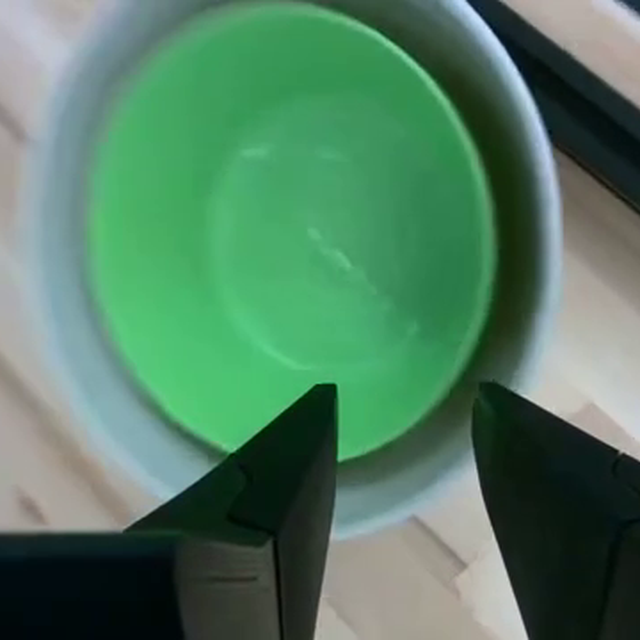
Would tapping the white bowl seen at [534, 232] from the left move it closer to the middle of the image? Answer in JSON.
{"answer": "no"}
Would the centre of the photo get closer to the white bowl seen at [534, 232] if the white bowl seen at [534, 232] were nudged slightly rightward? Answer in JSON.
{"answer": "no"}
